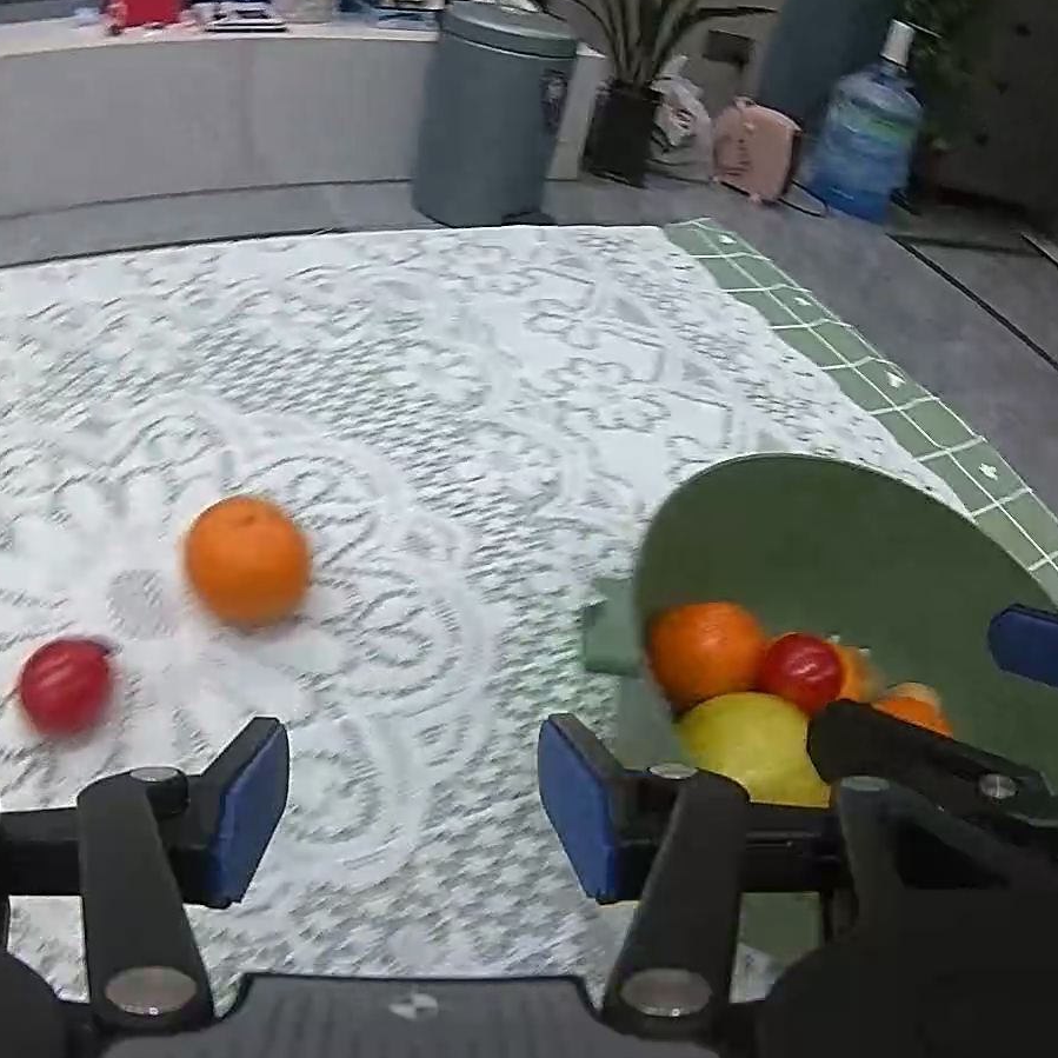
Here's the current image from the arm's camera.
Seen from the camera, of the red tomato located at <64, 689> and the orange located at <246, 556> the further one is the orange.
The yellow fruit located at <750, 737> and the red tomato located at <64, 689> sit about 20.9 cm from each other.
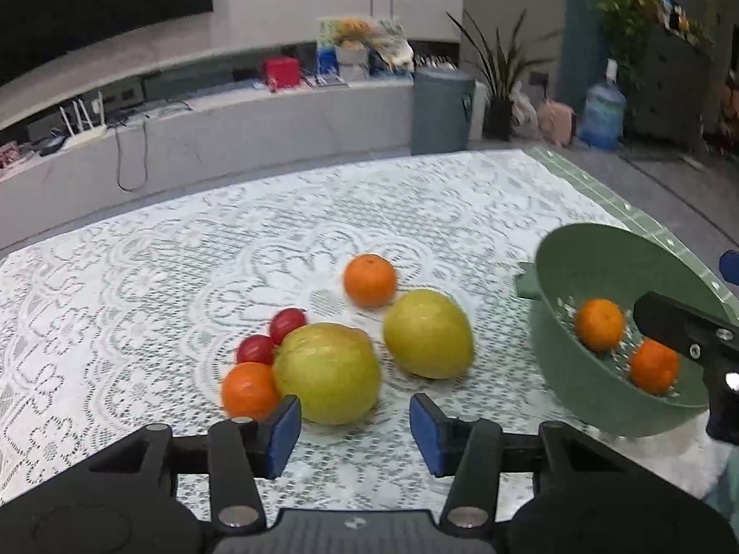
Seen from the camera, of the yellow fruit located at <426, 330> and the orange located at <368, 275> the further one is the orange.
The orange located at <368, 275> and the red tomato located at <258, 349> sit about 10.7 cm from each other.
